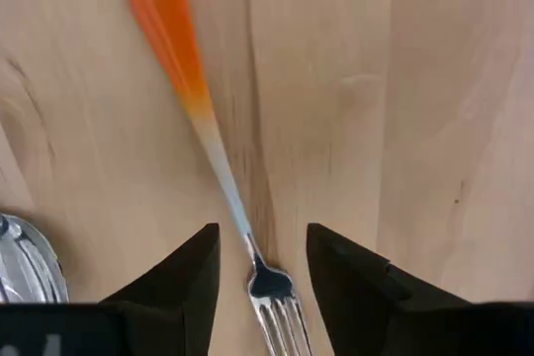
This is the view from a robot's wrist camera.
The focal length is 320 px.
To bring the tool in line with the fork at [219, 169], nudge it left.
